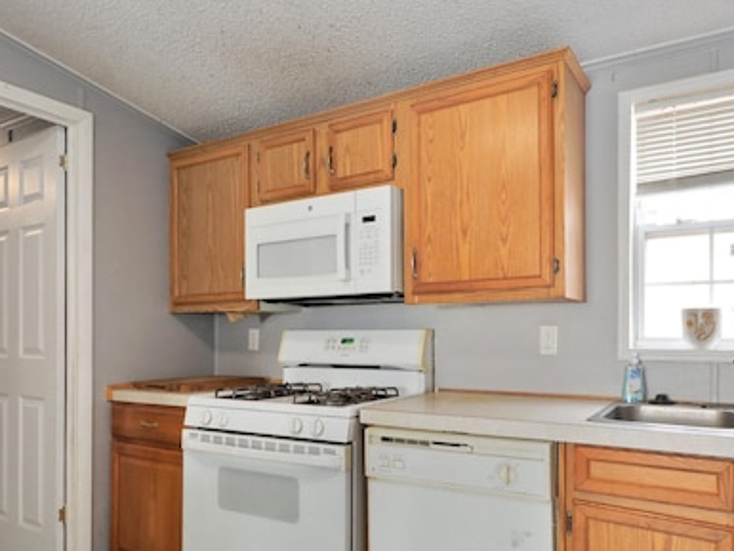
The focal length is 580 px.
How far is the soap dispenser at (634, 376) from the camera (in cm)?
214.6
